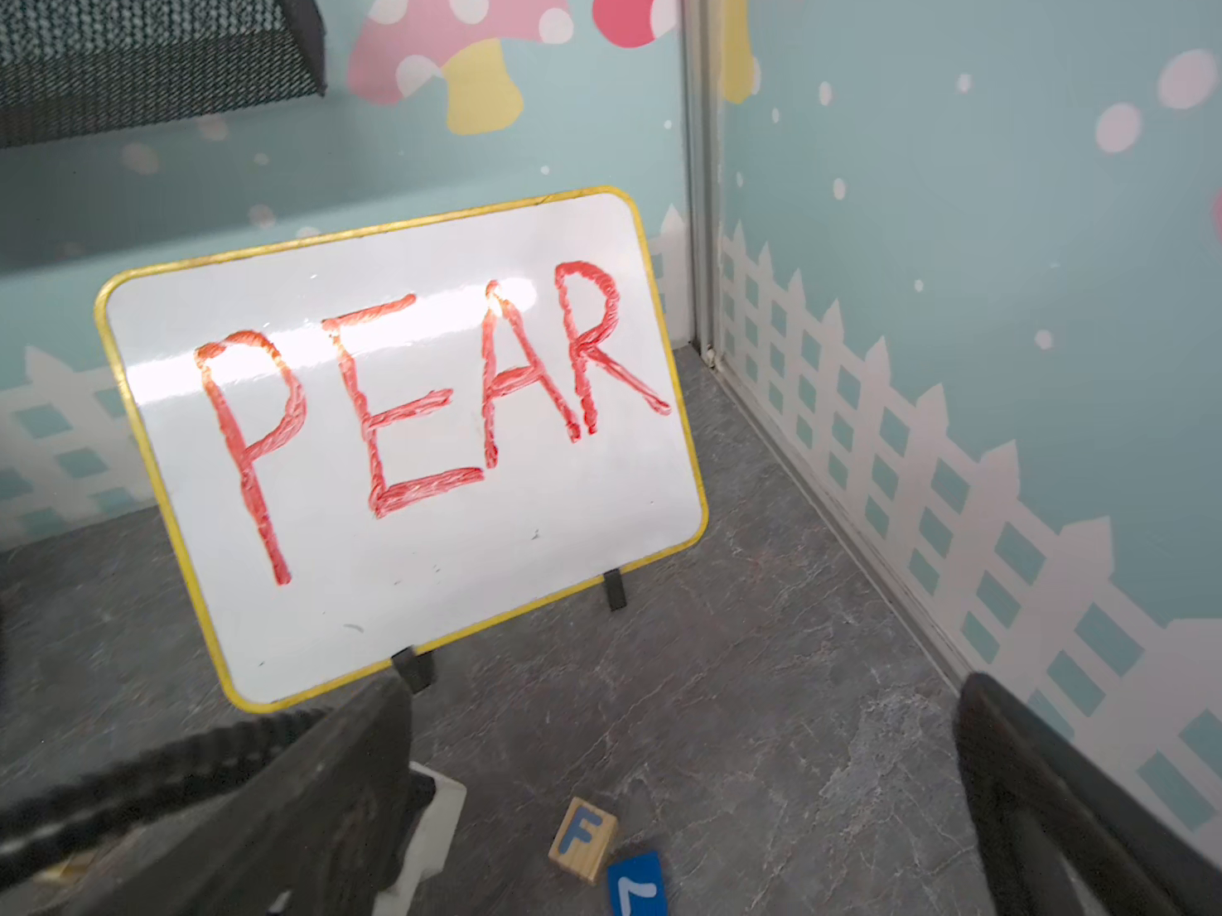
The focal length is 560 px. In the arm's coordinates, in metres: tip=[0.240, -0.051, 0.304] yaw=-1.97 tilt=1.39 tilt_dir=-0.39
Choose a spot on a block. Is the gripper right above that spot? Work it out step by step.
Block: pixel (582, 841)
Where the gripper would land: below the picture
Error right in the picture ~ -0.075 m
Error up in the picture ~ 0.070 m
Picture right, in the arm's axes = (cos(yaw), sin(yaw)) = (cos(-1.97), sin(-1.97)) = (-0.389, -0.921)
Picture up, in the arm's axes = (-sin(yaw), cos(yaw)) = (0.921, -0.389)
Move = error right * picture right + error up * picture up = -0.075 * (-0.389, -0.921) + 0.070 * (0.921, -0.389) = (0.094, 0.042) m
New position = tip + move = (0.240, -0.051) + (0.094, 0.042) = (0.334, -0.009) m
Length of the move = sqrt(0.094**2 + 0.042**2) = 0.103 m
Lined up (within 0.02 m)? 0.103 >= 0.02, so no
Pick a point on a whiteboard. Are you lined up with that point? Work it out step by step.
Whiteboard: pixel (295, 351)
Where the gripper would land: below the picture
Error right in the picture ~ -0.268 m
Error up in the picture ~ 0.272 m
Picture right, in the arm's axes = (cos(yaw), sin(yaw)) = (cos(-1.97), sin(-1.97)) = (-0.389, -0.921)
Picture up, in the arm's axes = (-sin(yaw), cos(yaw)) = (0.921, -0.389)
Move = error right * picture right + error up * picture up = -0.268 * (-0.389, -0.921) + 0.272 * (0.921, -0.389) = (0.355, 0.141) m
New position = tip + move = (0.240, -0.051) + (0.355, 0.141) = (0.595, 0.090) m
Length of the move = sqrt(0.355**2 + 0.141**2) = 0.382 m
Lined up (within 0.02 m)? 0.382 >= 0.02, so no
